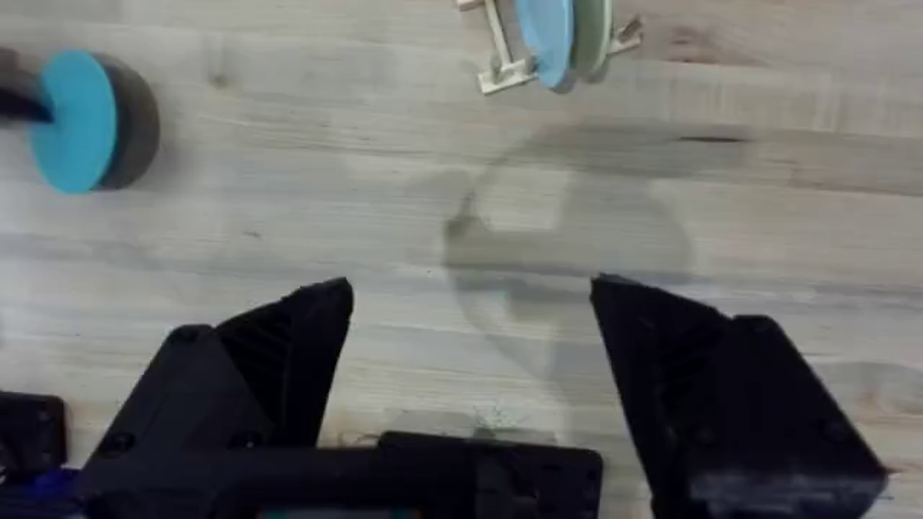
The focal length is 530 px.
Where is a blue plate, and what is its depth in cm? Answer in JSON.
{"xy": [72, 142], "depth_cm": 43.5}
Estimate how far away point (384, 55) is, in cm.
42.9
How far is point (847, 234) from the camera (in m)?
0.431
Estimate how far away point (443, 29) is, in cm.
42.3
